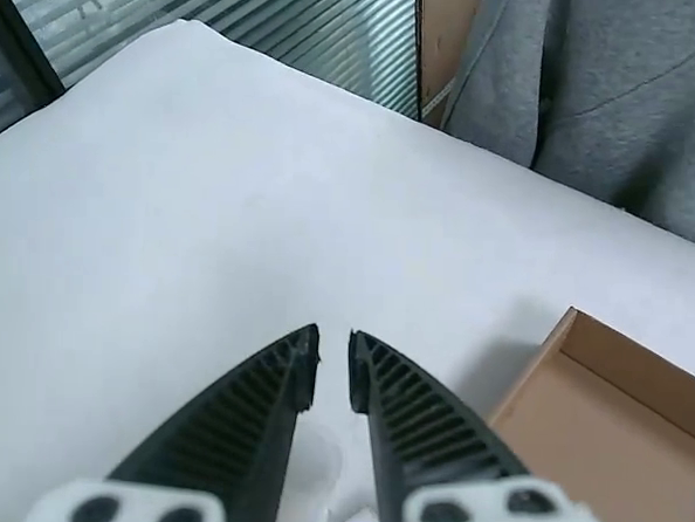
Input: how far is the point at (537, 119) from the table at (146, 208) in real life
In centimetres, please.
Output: 36.1cm
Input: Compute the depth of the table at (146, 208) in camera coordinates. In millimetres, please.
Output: 440mm
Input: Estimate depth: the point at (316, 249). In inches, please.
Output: 16.1in
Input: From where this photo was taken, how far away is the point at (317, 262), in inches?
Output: 15.8in
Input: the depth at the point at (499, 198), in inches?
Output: 17.2in
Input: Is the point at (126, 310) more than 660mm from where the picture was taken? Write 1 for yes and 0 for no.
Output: 0
